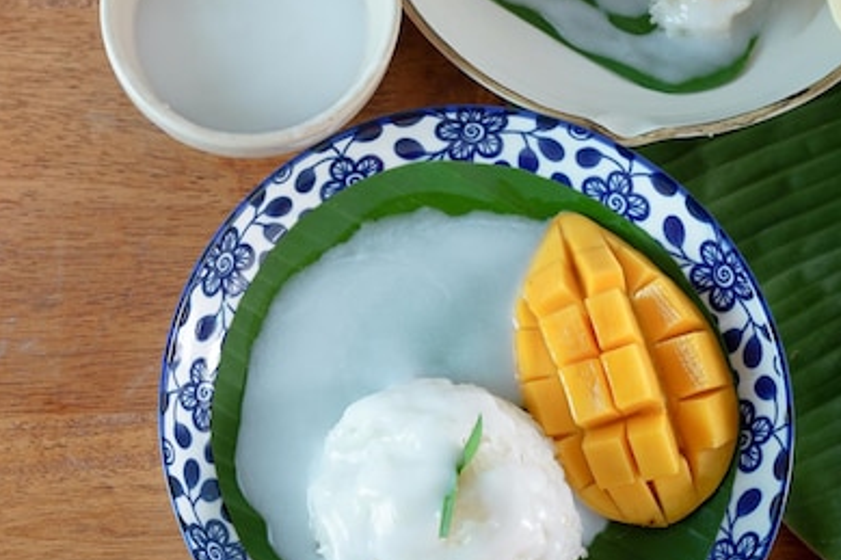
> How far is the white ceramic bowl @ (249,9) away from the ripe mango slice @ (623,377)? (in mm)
163 mm
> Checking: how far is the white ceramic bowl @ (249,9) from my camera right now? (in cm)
65.5 cm
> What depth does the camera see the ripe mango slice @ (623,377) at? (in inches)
24.6 in
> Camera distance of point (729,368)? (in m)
0.636 m
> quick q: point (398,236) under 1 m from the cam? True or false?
true
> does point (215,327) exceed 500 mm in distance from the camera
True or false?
true
